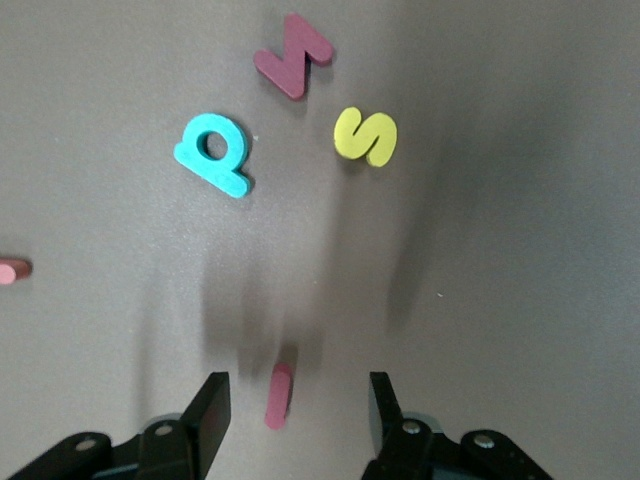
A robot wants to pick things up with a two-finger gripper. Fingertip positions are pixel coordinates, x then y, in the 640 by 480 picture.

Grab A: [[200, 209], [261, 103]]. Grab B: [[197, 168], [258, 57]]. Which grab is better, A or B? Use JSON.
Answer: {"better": "A", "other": "blocked"}

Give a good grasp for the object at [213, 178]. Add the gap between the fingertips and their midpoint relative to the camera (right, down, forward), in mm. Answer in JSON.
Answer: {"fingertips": [[195, 203], [255, 102]], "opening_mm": 47, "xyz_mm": [-39, -36, 154]}

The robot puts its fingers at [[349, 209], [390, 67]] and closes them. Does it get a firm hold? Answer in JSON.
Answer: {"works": true}

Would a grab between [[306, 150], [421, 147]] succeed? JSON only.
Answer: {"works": true}

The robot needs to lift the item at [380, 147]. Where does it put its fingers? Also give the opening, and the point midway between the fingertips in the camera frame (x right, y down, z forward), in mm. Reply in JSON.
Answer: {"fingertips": [[308, 126], [418, 152]], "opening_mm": 45, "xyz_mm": [16, -42, 155]}

